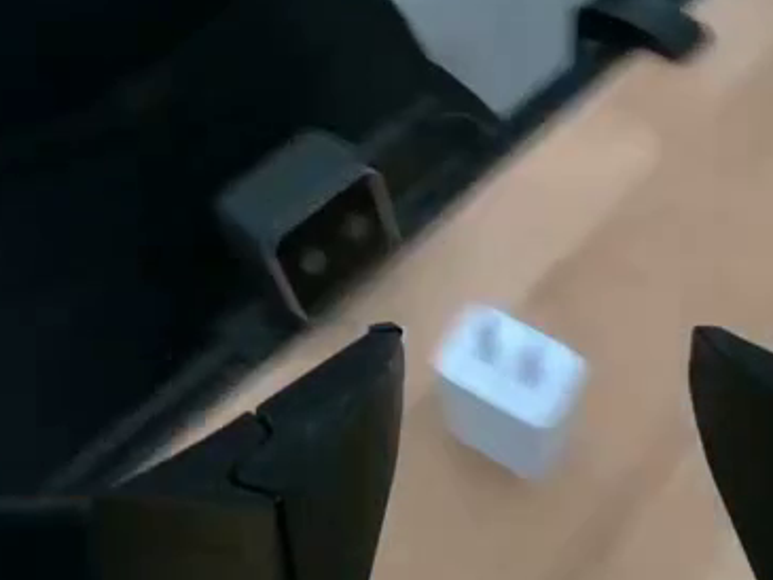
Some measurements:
### Is the small white two-prong adapter within a radius of 36 millimeters around the gripper fingertips? Return a boolean.
false

